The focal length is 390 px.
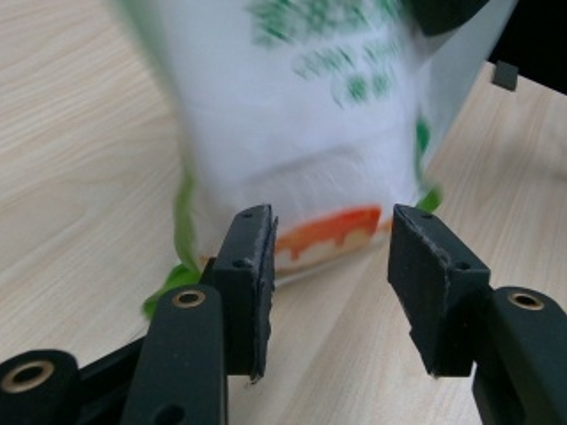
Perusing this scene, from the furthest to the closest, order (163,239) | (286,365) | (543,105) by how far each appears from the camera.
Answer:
(543,105)
(163,239)
(286,365)

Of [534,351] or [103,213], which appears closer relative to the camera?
[534,351]

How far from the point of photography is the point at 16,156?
200 mm

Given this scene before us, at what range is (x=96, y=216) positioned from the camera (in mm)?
183

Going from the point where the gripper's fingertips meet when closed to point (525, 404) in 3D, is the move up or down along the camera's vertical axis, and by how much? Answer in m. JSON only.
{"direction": "down", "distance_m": 0.020}

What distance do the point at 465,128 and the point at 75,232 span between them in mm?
257

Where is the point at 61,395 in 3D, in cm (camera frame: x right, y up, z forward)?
(-2.9, -2.4, 5.2)

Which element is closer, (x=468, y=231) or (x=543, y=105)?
(x=468, y=231)

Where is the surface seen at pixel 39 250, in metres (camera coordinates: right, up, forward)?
(-0.104, -0.016, 0.169)

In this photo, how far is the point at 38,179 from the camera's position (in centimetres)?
19.2

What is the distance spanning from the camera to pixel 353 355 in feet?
0.519

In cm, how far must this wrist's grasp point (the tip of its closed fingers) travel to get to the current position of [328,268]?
7.3

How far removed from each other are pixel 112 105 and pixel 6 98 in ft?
0.186

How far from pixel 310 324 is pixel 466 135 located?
190mm

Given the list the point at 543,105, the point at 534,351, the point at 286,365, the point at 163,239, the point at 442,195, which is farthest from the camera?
the point at 543,105

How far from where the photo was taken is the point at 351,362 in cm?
15.6

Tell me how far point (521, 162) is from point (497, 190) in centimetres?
4.4

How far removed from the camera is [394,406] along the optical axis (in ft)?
0.483

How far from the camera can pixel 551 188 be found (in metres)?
0.247

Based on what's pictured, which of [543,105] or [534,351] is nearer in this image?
[534,351]

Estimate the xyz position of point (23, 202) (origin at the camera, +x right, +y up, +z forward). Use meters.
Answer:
(-0.120, 0.005, 0.183)

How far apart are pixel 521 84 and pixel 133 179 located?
0.334 meters

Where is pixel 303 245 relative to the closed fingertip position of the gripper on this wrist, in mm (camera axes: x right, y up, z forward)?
(-7, -4, 28)

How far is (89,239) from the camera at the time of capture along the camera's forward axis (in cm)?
17.5

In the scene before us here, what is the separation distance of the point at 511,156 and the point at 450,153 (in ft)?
0.155

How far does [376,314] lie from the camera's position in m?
0.171

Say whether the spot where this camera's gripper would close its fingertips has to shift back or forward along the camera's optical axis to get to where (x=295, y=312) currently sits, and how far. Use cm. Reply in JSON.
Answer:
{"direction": "forward", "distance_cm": 5.4}
